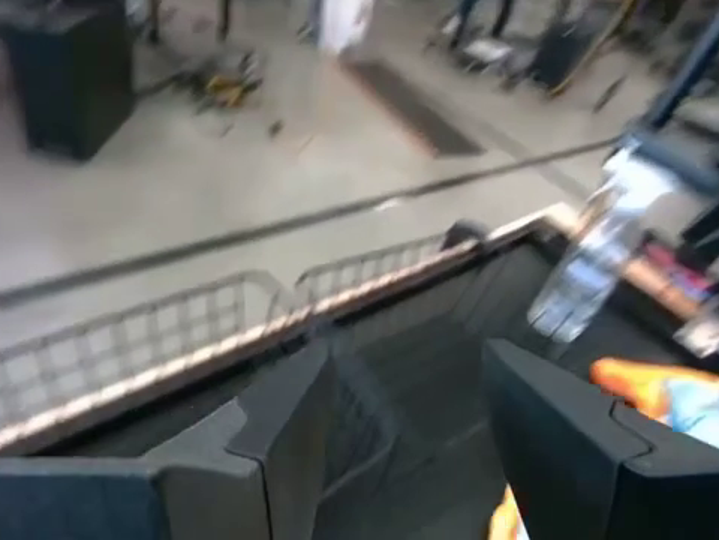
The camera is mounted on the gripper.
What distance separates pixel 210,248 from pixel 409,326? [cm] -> As the crow flies, pixel 210,248 to pixel 409,326 is 146.1 cm.
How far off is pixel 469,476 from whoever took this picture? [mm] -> The distance from the camera to pixel 469,476 is 499 mm.
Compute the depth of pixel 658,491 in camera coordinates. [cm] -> Relative to the camera, pixel 658,491 sits at a depth of 5.2 cm.
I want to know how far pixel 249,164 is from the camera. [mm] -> Relative to the camera, pixel 249,164 sits at a depth of 2461 mm.
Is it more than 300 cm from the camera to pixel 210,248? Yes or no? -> No.
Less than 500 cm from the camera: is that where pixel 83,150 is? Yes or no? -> Yes.
